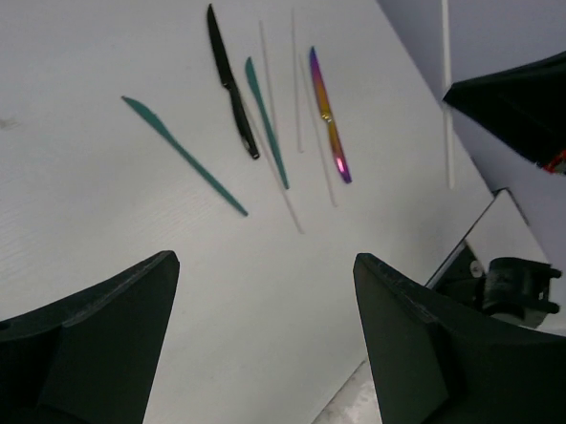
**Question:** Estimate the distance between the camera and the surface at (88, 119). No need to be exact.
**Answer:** approximately 380 millimeters

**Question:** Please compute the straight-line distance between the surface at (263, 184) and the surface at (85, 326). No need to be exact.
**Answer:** approximately 389 millimeters

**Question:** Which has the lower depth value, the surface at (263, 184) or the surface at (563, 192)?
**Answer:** the surface at (263, 184)

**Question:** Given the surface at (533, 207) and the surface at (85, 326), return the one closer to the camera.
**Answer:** the surface at (85, 326)

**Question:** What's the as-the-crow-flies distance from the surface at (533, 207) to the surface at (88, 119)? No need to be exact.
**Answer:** approximately 774 millimeters

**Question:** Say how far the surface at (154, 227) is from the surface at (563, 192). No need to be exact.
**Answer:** approximately 706 millimeters

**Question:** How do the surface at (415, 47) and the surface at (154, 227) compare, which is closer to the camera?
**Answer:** the surface at (154, 227)

